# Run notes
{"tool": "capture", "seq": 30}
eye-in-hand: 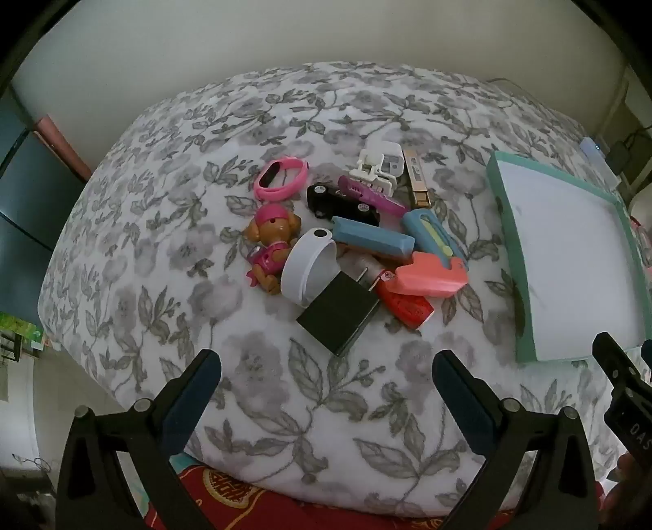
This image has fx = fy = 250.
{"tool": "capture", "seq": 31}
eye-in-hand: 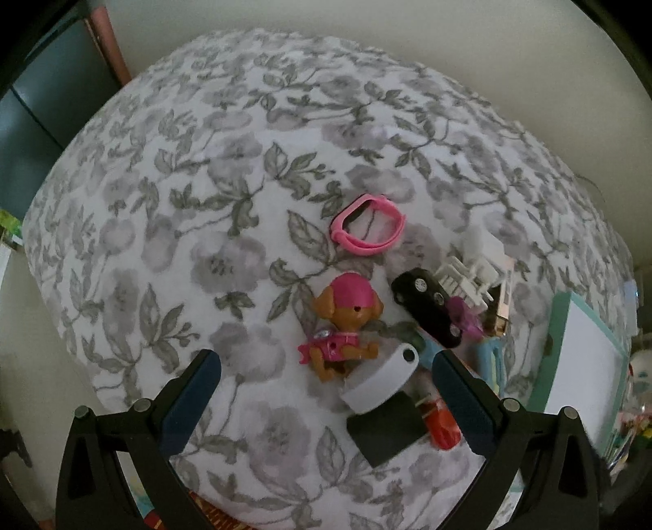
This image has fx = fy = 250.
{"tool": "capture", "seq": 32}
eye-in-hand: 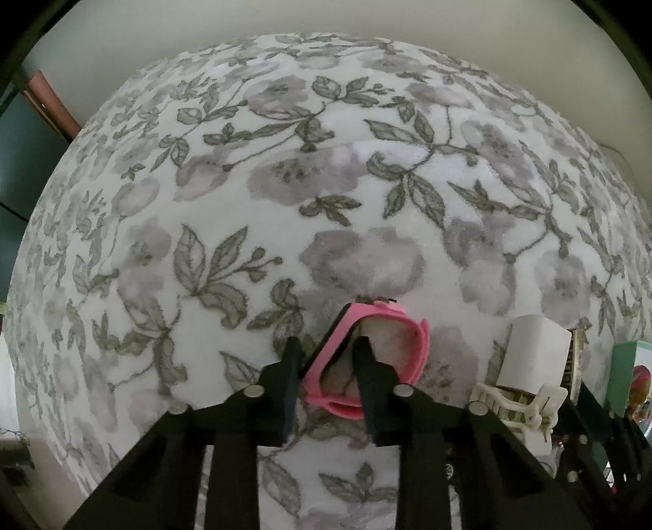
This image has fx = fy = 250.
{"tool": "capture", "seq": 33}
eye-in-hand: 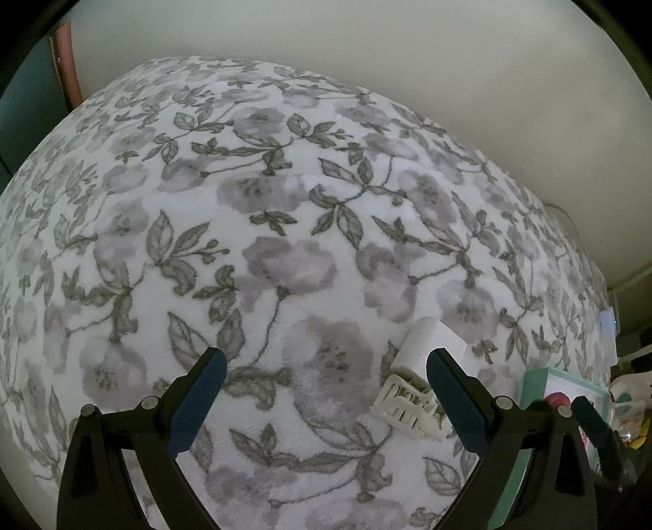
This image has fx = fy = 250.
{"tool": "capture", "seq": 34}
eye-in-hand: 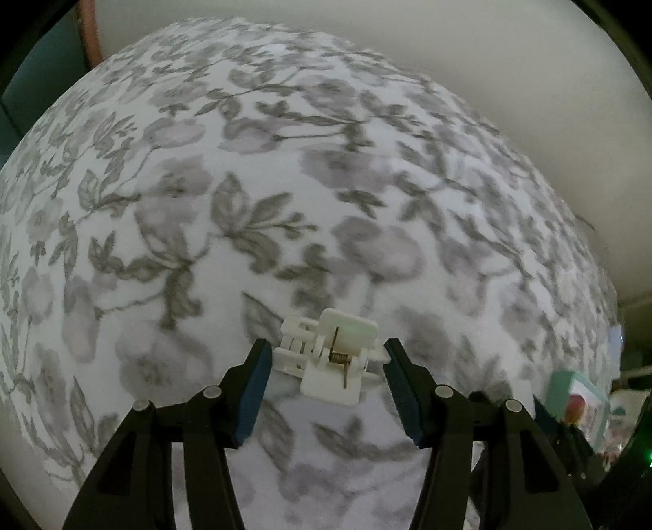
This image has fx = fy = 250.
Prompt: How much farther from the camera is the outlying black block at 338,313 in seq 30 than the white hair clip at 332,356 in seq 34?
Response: 7.9 cm

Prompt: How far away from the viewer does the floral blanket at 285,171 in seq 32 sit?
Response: ~15.5 cm

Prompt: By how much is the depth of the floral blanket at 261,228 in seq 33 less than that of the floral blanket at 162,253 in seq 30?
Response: 7.1 cm

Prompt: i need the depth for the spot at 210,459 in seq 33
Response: ~11.8 cm

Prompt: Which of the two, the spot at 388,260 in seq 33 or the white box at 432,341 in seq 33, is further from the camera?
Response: the spot at 388,260 in seq 33

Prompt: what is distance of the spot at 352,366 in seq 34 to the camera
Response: ~9.7 cm

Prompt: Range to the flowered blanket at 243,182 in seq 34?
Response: ~16.1 cm

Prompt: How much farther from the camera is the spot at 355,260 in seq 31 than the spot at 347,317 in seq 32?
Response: 9.9 cm

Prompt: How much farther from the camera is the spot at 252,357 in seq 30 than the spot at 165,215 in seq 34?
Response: 5.6 cm

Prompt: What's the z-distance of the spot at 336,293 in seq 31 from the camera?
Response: ~16.8 cm

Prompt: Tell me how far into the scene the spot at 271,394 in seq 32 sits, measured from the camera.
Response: ~7.7 cm

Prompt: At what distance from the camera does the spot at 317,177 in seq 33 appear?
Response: ~21.3 cm

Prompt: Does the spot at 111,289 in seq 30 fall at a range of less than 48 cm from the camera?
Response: yes

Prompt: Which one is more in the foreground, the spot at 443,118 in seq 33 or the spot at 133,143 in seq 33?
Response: the spot at 133,143 in seq 33

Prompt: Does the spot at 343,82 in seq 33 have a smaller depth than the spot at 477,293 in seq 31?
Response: no

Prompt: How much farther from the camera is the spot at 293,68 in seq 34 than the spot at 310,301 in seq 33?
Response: 4.4 cm

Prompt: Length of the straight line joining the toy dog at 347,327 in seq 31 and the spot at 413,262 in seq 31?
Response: ~8.9 cm

